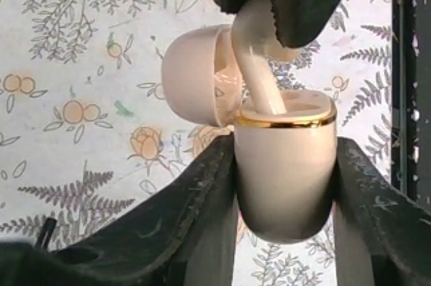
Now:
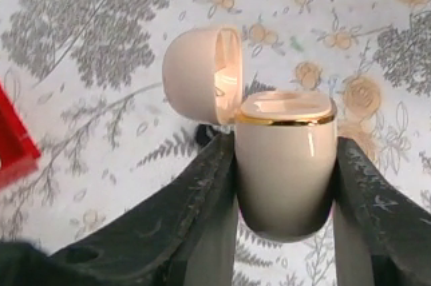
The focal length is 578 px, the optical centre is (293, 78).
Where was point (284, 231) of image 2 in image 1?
moved
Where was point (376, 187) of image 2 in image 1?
on the gripper
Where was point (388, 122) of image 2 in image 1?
hidden
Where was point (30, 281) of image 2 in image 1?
on the gripper
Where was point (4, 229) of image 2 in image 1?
out of view
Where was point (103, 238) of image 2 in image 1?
on the gripper
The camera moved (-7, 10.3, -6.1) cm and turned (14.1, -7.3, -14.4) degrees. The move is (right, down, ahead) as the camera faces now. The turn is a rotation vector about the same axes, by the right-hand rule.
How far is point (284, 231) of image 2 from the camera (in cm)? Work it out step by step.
In image 1: it moved, so can't triangulate
Depth ≈ 12.1 cm
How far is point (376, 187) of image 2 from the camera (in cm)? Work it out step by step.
In image 1: it moves with the camera, so can't triangulate
Depth ≈ 10.6 cm
